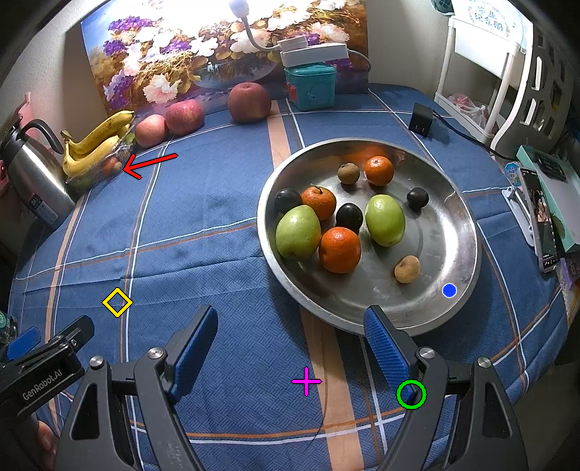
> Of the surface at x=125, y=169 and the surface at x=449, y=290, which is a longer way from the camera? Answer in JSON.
{"value": "surface at x=125, y=169"}
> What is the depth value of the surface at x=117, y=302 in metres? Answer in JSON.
{"value_m": 0.204}
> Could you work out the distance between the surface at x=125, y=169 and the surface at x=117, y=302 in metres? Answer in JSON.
{"value_m": 0.281}
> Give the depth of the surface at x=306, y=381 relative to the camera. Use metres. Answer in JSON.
{"value_m": 0.159}
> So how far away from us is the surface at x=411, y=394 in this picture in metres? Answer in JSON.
{"value_m": 0.054}
